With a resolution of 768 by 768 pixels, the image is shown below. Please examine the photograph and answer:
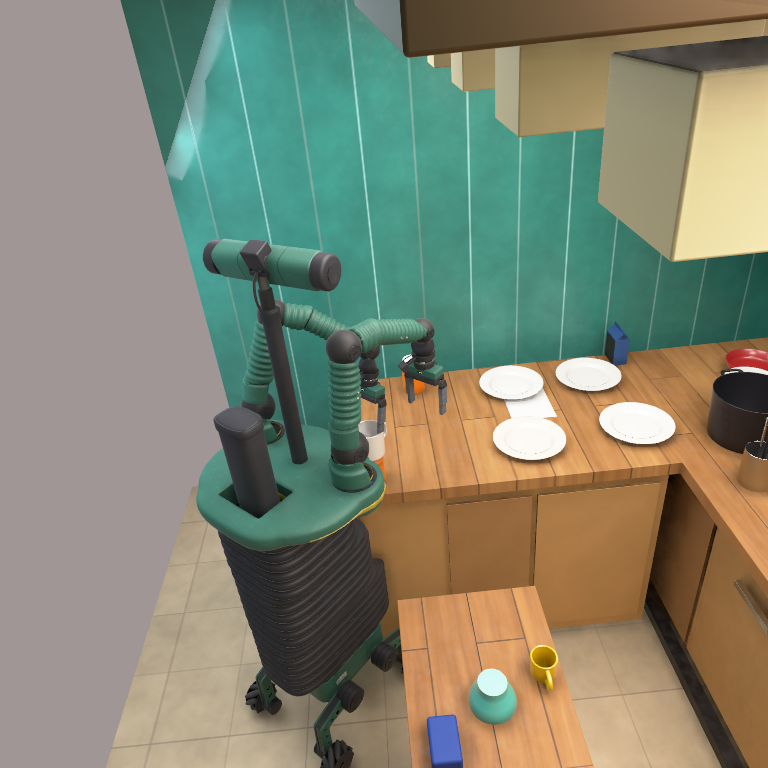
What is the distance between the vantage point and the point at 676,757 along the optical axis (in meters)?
2.19

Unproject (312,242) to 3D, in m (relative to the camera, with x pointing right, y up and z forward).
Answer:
(-0.287, 0.568, 2.537)

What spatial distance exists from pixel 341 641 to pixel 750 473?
144.2cm

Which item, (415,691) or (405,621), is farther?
(405,621)

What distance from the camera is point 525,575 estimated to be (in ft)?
7.92

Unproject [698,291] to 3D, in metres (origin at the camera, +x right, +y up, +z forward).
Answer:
(1.365, 0.402, 2.743)

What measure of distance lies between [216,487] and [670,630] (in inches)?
75.42

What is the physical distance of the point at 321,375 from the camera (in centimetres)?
286.4

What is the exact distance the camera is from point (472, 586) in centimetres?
243.1

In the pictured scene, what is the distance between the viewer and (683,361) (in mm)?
2663

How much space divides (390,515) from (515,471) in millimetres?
462

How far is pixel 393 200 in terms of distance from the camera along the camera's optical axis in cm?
246.6

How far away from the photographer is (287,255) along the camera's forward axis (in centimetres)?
155.5

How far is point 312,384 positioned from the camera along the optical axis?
288.7 cm

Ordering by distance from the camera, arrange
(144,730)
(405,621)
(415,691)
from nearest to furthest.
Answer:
(415,691), (405,621), (144,730)

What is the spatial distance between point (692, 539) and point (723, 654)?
1.257 ft

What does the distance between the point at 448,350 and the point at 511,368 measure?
0.30 meters

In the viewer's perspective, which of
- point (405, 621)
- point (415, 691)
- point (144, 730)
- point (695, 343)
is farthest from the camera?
point (695, 343)

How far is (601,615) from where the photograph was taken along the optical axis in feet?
8.41

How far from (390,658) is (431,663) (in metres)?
0.75

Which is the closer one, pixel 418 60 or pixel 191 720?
pixel 418 60

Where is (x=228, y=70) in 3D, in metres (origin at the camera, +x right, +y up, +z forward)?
(-0.541, 1.091, 2.199)

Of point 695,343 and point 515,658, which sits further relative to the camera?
point 695,343
